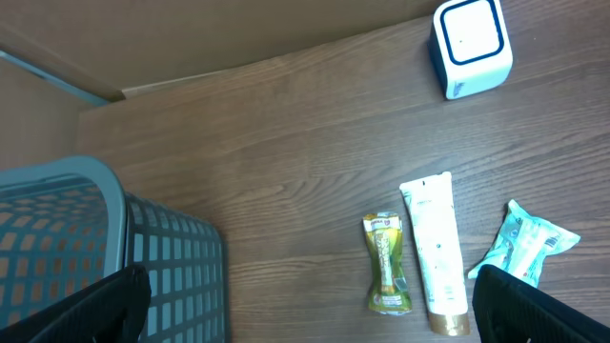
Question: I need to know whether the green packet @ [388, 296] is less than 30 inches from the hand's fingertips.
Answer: Yes

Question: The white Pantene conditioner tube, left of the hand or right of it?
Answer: Right

